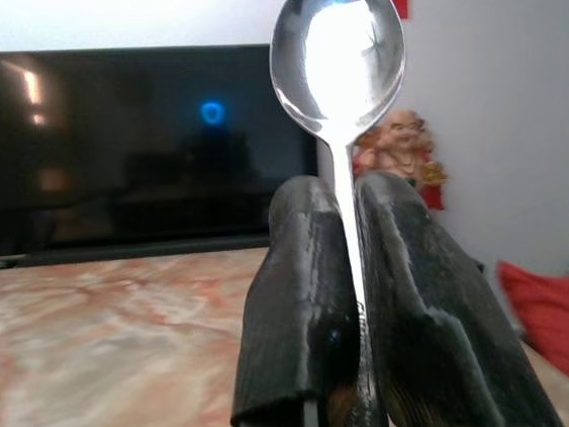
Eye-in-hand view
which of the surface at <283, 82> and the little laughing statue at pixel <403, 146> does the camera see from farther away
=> The little laughing statue at pixel <403, 146>.
